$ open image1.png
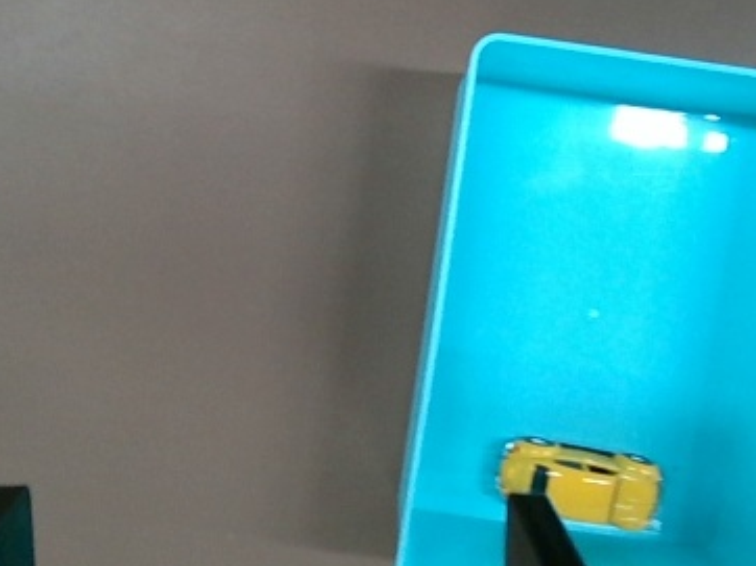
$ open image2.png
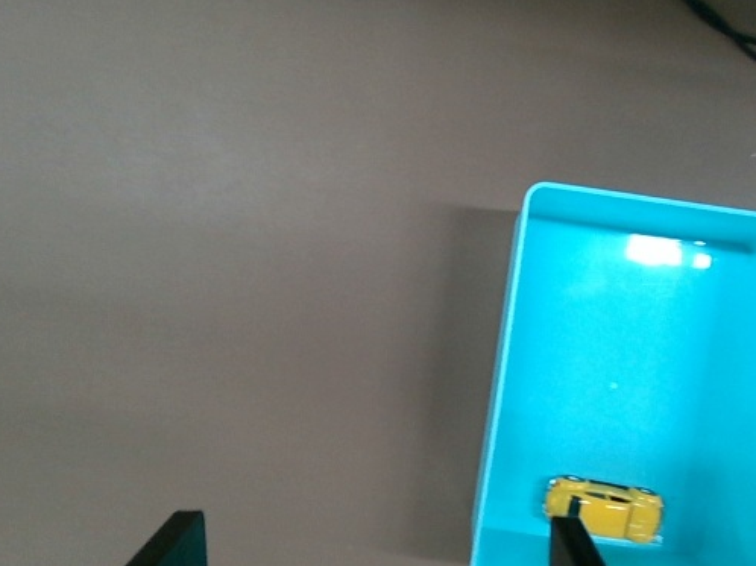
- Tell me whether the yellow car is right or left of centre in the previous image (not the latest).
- right
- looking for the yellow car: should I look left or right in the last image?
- right
